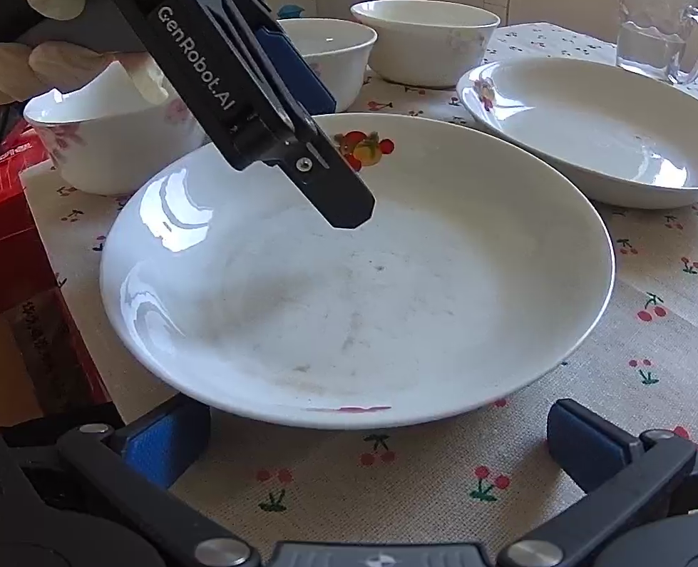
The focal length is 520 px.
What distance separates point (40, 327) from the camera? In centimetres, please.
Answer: 67.8 centimetres
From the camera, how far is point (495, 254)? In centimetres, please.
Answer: 19.3 centimetres
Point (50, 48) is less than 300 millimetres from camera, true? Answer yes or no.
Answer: Yes
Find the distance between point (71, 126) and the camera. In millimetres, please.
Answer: 212 millimetres
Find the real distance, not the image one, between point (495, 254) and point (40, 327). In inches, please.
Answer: 27.7 inches
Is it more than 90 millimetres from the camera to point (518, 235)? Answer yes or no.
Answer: Yes
